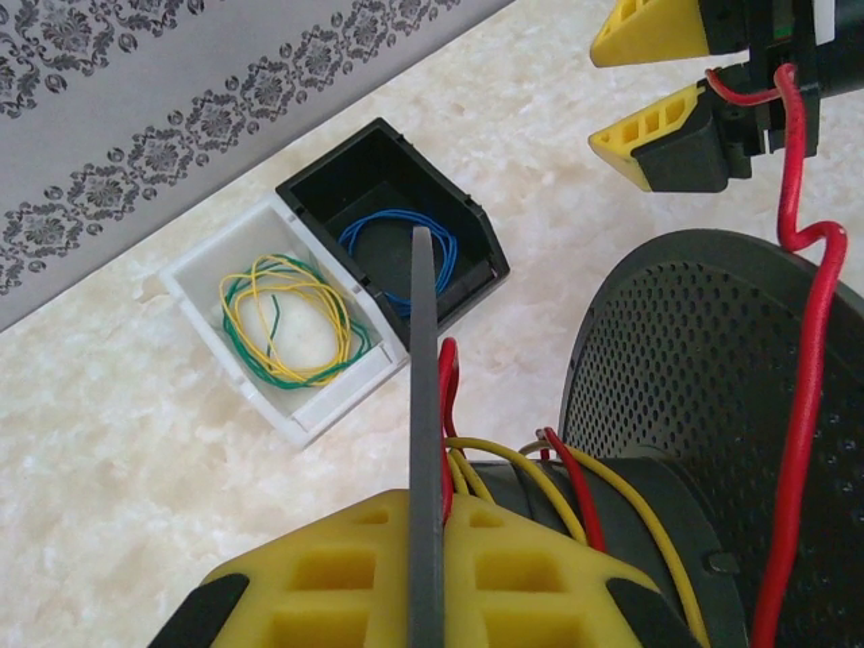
(1) how wide is the white box seen at 267,228, more than 61 millimetres?
Solution: yes
(2) Compute the real length of the white box seen at 267,228. Tell me briefly.
Solution: Estimated 185 millimetres.
